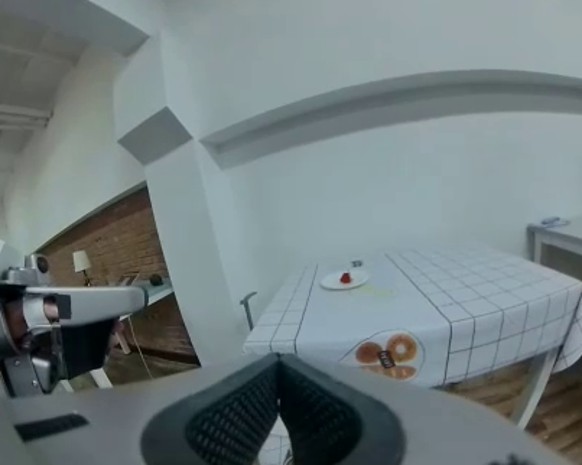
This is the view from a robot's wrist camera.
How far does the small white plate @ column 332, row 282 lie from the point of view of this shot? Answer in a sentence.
From where the picture was taken, the small white plate @ column 332, row 282 is about 67.9 cm away.
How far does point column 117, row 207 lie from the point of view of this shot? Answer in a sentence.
From where the picture was taken, point column 117, row 207 is about 144.2 cm away.
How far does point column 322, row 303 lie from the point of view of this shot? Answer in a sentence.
From where the picture was taken, point column 322, row 303 is about 56.0 cm away.
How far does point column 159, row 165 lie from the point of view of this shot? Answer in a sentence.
From where the picture was taken, point column 159, row 165 is about 104.4 cm away.
